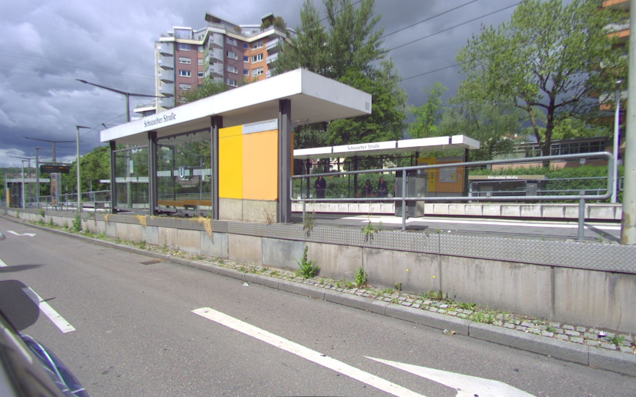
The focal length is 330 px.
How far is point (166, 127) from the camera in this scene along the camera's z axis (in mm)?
9277

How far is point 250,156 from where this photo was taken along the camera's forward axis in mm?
6873

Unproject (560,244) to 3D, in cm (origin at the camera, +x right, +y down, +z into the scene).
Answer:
(256, 48, 342)

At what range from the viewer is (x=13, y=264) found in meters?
8.09

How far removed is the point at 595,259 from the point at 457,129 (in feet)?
122

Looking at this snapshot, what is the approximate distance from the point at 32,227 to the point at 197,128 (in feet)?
59.8

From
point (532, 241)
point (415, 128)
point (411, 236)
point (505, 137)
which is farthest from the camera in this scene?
point (415, 128)

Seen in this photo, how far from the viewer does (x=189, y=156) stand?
198ft

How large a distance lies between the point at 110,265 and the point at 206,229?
2.31 m

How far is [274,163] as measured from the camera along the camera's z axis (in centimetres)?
637

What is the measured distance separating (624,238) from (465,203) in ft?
32.2

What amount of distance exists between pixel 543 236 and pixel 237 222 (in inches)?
213

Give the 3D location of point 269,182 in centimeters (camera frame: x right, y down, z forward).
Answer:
(-85, -29, 649)

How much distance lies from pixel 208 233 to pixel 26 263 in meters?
4.68

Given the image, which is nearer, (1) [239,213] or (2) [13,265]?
(1) [239,213]

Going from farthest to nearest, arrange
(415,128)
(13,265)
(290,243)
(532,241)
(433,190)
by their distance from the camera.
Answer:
(415,128)
(433,190)
(13,265)
(290,243)
(532,241)

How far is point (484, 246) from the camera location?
3908 millimetres

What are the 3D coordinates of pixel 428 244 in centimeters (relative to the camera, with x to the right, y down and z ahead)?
(151, 61, 432)

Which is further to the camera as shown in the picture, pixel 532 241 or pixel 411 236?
pixel 411 236

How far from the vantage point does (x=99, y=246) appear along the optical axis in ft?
36.5

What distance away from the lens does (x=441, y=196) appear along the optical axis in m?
4.36

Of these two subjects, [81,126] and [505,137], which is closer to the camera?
[81,126]

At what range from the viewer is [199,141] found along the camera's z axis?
40.5ft
